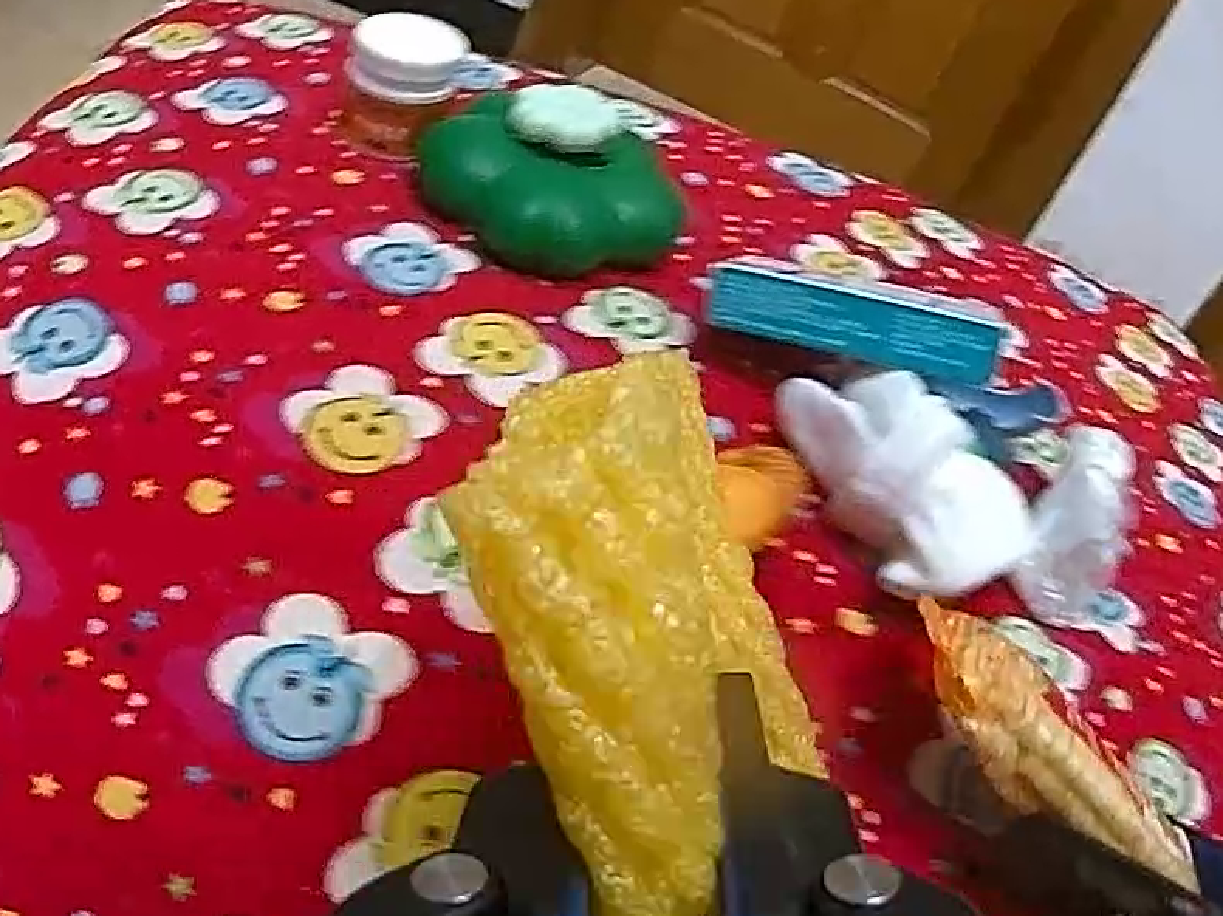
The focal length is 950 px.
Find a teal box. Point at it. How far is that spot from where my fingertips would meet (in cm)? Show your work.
Where the fingertips would meet: pixel (667, 701), depth ≈ 13.1 cm
Teal box: pixel (762, 297), depth ≈ 27.9 cm
Ahead = object depth − fingertip depth = 27.9 − 13.1 = 14.8 cm
Right of the fingertips ≈ 2.8 cm
Down from the fingertips ≈ -8.1 cm
Distance = √(ahead² + right² + down²) = √(14.8² + 2.8² + (-8.1)²) = 17.1 cm
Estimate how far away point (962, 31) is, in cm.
157.3
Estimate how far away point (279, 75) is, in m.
0.333
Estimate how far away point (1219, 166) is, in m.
1.389
